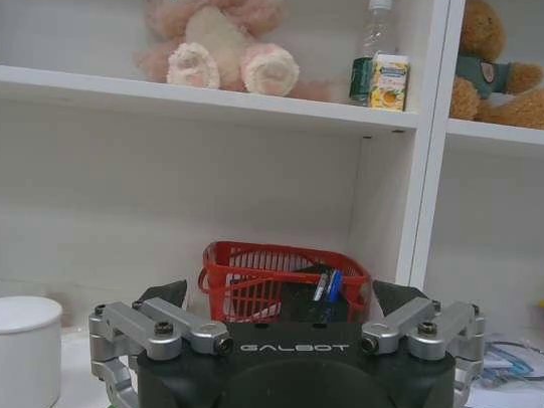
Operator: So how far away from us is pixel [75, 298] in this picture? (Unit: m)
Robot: Approx. 0.666 meters
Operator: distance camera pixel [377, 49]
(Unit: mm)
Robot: Approx. 569 millimeters
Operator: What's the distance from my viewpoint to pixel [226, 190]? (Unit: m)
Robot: Approx. 0.719 meters
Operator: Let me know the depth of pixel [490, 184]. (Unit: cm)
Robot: Approx. 75.2 centimeters
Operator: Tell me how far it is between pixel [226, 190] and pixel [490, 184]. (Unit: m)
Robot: Approx. 0.498 meters
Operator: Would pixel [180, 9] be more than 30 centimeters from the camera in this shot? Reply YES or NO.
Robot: YES
